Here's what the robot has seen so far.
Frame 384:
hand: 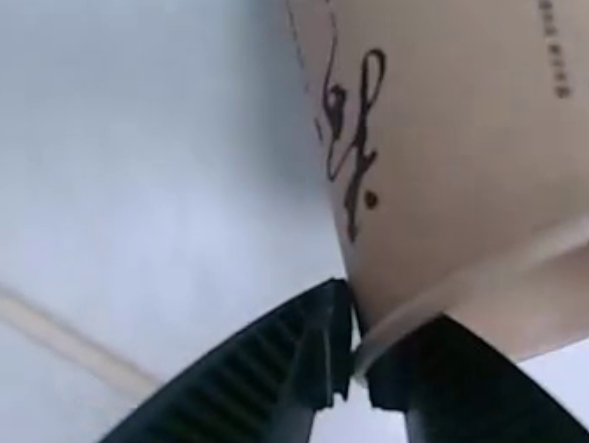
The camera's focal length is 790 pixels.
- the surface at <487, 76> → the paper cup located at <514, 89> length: 0.4 cm
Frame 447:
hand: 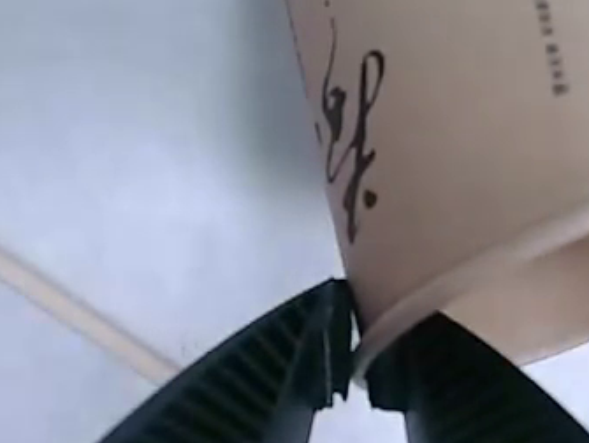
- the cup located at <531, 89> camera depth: 10.0 cm
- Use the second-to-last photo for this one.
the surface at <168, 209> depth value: 20.7 cm
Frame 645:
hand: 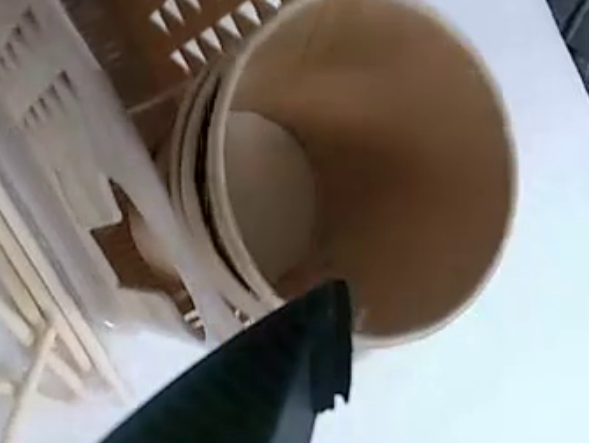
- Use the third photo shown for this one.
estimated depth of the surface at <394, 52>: 19.2 cm
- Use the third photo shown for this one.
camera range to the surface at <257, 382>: 10.9 cm
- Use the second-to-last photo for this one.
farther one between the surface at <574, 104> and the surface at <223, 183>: the surface at <223, 183>
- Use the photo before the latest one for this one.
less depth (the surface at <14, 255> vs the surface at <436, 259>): the surface at <436, 259>
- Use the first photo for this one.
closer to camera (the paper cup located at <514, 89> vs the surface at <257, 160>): the paper cup located at <514, 89>
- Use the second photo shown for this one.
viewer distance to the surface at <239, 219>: 20.8 cm
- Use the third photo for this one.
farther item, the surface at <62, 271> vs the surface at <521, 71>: the surface at <521, 71>
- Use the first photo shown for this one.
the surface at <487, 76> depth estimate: 10.3 cm
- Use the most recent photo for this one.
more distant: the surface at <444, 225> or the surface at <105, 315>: the surface at <105, 315>
